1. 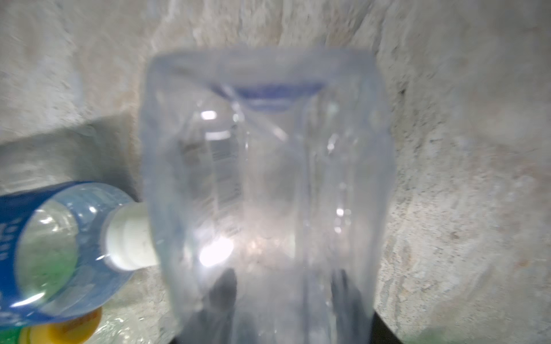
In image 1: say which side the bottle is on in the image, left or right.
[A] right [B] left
[B]
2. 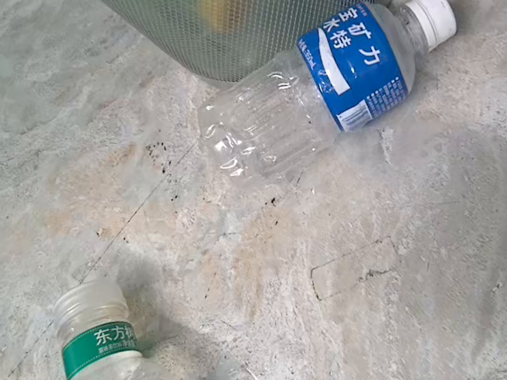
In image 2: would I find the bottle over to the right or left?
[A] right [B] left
[A]
